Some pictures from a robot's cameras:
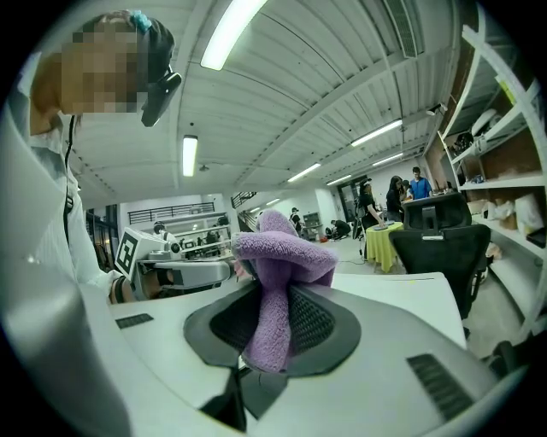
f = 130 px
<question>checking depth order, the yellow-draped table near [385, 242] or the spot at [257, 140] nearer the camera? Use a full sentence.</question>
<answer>Of the yellow-draped table near [385, 242] and the spot at [257, 140], the one in front from the camera's view is the yellow-draped table near [385, 242].</answer>
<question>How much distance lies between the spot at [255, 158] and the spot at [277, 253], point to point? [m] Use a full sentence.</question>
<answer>From the spot at [255, 158] to the spot at [277, 253] it is 3.42 m.</answer>
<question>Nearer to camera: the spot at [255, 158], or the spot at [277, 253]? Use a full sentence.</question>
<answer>Between the spot at [255, 158] and the spot at [277, 253], the one that comes first in depth is the spot at [277, 253].</answer>
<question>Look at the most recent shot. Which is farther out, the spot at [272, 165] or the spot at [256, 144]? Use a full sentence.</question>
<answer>Of the spot at [272, 165] and the spot at [256, 144], the one farther from the camera is the spot at [272, 165].</answer>
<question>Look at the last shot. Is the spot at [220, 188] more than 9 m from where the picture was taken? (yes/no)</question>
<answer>No.</answer>
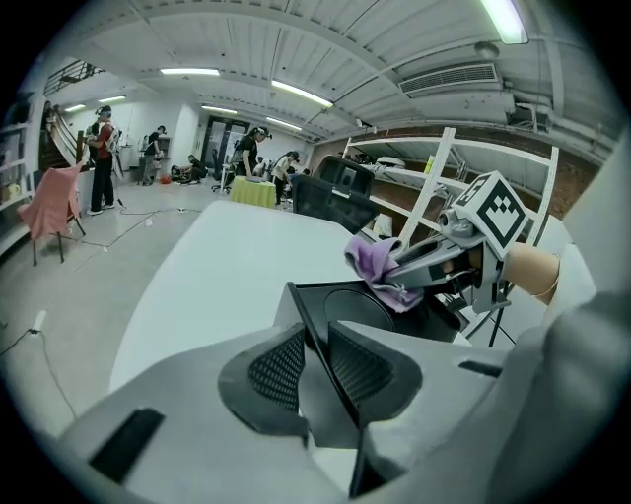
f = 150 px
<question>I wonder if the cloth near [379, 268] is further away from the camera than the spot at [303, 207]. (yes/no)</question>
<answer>No.</answer>
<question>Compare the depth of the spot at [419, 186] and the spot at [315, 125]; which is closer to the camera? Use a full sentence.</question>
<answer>In the depth comparison of the spot at [419, 186] and the spot at [315, 125], the closer one is the spot at [419, 186].</answer>
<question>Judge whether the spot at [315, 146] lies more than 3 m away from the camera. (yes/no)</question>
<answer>Yes.</answer>
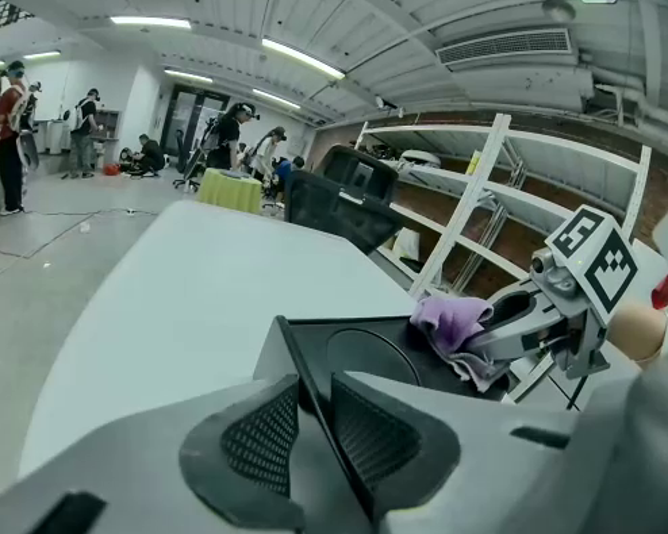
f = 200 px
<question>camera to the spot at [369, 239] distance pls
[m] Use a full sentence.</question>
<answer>Seen from the camera, the spot at [369, 239] lies at a depth of 0.93 m.</answer>
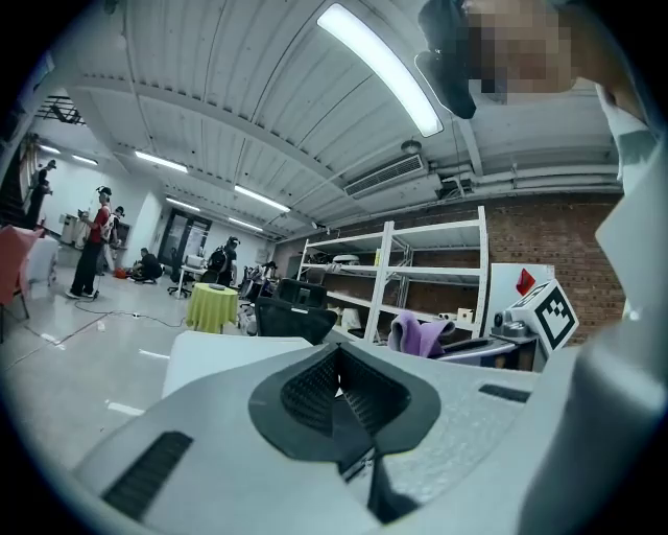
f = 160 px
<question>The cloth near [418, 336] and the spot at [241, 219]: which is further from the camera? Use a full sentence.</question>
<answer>In terms of distance to the camera, between the cloth near [418, 336] and the spot at [241, 219] the larger belongs to the spot at [241, 219].</answer>
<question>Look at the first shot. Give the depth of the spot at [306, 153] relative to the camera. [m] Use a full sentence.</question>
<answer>Relative to the camera, the spot at [306, 153] sits at a depth of 3.34 m.</answer>
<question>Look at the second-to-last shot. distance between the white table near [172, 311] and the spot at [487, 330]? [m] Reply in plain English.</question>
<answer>Straight-line distance, the white table near [172, 311] to the spot at [487, 330]: 0.35 m.</answer>
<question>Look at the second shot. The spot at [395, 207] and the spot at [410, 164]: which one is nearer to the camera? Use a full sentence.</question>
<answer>When the spot at [395, 207] and the spot at [410, 164] are compared by distance to the camera, the closer is the spot at [395, 207].</answer>
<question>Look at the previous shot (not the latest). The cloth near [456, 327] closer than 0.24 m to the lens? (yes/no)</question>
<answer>Yes.</answer>
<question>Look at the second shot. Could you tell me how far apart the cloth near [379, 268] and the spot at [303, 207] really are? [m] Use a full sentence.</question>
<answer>A string stretched from the cloth near [379, 268] to the spot at [303, 207] would measure 0.77 m.</answer>
